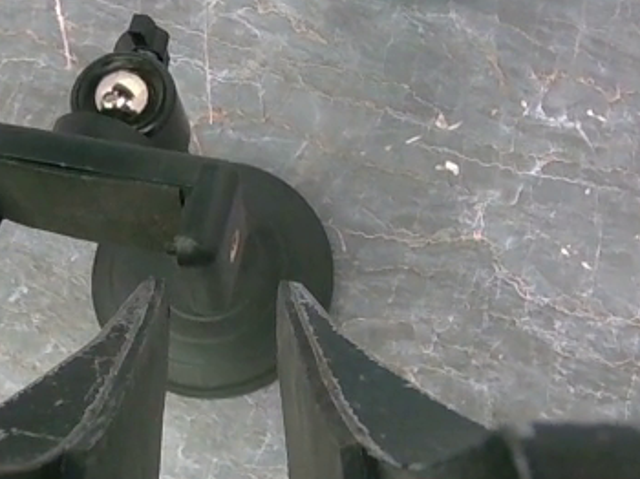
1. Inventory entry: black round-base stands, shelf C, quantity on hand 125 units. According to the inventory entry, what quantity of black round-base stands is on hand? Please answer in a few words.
125 units
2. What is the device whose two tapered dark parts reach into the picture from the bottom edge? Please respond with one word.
Gripper
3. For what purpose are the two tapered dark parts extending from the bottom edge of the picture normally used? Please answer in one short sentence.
They are used to grasp and hold objects.
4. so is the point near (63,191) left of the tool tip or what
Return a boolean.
true
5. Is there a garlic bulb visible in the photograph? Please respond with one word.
No
